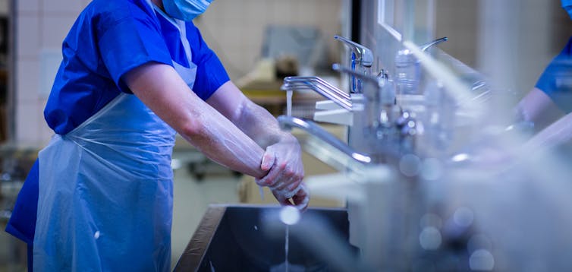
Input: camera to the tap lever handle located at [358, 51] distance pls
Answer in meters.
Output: 2.05 m
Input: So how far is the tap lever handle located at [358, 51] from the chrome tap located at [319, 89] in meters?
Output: 0.20 m
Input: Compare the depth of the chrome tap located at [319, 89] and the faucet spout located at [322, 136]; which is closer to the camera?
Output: the faucet spout
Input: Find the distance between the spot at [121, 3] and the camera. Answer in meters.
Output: 1.96 m
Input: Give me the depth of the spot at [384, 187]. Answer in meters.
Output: 1.49 m
